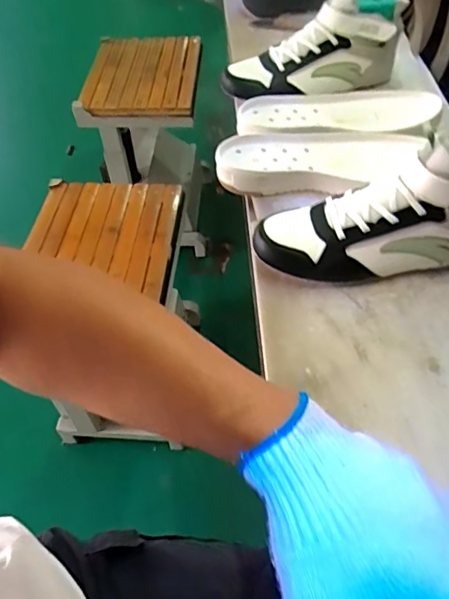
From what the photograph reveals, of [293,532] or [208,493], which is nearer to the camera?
[293,532]

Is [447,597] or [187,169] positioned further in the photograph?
[187,169]

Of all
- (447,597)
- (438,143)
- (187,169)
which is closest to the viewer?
(447,597)

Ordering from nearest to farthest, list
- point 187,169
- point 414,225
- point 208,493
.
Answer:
point 414,225
point 208,493
point 187,169

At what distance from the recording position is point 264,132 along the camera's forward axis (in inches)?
26.05

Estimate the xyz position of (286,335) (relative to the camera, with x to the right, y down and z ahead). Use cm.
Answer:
(6.2, 3.6, 51.4)

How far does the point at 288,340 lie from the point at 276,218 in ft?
0.450

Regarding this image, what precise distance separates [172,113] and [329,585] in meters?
1.152

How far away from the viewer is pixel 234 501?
1.106m

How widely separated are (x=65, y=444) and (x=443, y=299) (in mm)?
1003

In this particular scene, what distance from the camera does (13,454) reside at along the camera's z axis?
4.076 feet

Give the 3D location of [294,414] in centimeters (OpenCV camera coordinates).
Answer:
(3.9, 6.3, 28.5)

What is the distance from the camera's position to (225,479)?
1.131 meters

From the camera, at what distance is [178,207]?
105.3 centimetres

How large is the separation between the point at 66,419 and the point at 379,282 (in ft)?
2.938

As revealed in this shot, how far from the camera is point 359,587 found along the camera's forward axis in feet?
0.843

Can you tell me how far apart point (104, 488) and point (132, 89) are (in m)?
0.999

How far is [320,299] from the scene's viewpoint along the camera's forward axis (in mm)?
540

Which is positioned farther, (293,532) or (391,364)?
(391,364)

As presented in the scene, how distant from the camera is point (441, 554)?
0.876 ft

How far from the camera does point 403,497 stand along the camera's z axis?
0.917 ft

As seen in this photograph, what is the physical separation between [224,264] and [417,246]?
1.088m

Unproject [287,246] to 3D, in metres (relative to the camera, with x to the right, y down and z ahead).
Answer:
(0.066, -0.056, 0.535)
